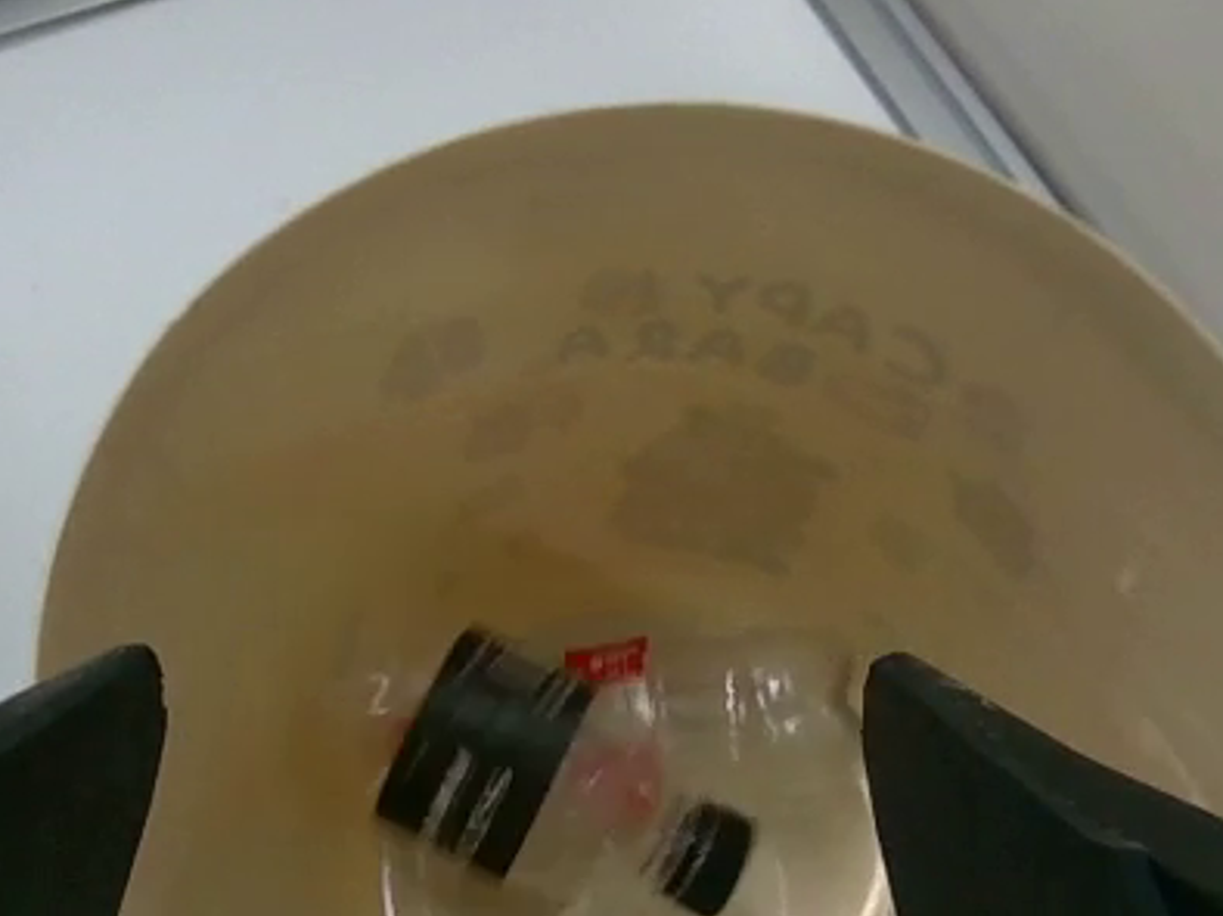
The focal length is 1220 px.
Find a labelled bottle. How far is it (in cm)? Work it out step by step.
Position in the image: (523, 777)
Edges: (373, 700), (739, 870)
Apparent size = sqrt((739 - 373)**2 + (870 - 700)**2) = 404 px
Real size ~ 12.1 cm
Depth = focal length * real size / apparent size = 1220 * 12.1 / 404 = 36.5 cm
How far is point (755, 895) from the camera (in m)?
0.388
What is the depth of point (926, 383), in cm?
30.5
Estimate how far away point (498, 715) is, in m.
0.346
